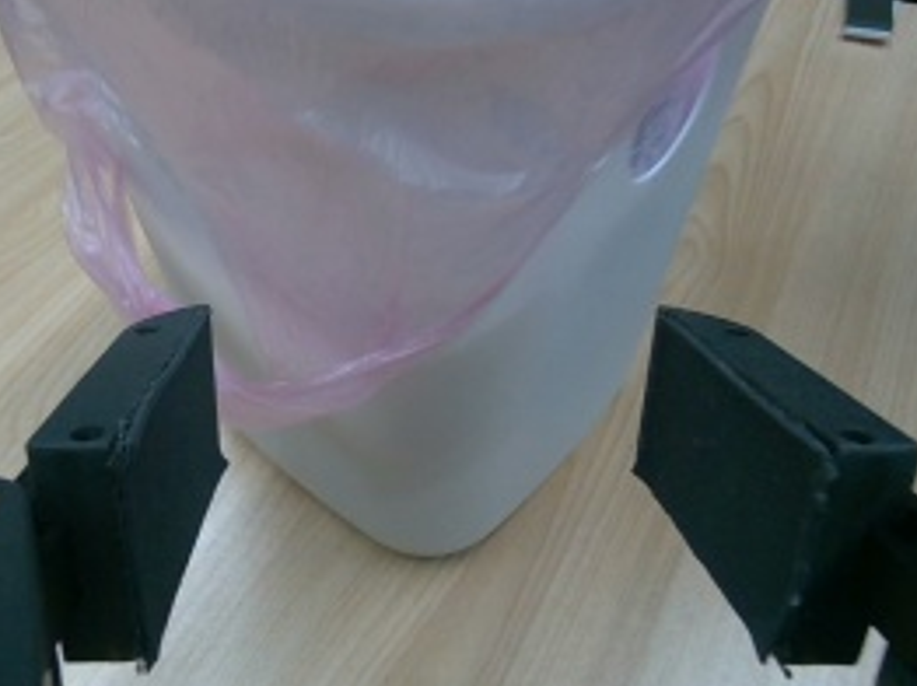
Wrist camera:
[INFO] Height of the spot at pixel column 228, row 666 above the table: 0.0 centimeters
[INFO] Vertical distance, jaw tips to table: 9.9 centimeters
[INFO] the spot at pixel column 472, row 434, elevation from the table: 5.4 centimeters
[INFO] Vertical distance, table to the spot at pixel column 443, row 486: 3.6 centimeters
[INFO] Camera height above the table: 19.0 centimeters
